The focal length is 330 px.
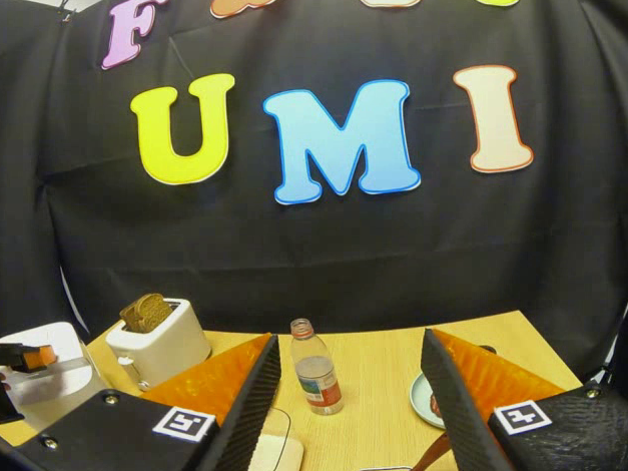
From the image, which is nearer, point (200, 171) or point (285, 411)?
point (285, 411)

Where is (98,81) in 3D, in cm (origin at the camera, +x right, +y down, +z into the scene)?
(-71.5, -52.1, 74.3)

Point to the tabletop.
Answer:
[344,446]

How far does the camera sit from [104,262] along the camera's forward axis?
866 mm

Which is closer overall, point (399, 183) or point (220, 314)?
point (399, 183)

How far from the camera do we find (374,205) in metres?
0.73

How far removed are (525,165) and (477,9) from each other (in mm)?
519

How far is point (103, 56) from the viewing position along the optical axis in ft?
2.36

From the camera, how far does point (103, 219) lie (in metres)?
0.83

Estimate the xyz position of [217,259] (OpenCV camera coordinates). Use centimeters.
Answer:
(-25.2, 7.3, 81.6)

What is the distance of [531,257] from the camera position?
691 millimetres

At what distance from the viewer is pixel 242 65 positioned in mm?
702

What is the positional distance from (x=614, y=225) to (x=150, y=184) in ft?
4.15

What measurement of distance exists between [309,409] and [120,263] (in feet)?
2.39

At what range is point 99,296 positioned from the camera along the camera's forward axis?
2.837 ft

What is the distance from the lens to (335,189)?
737 millimetres

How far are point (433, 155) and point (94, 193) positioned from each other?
972 millimetres

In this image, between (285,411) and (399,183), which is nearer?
(285,411)
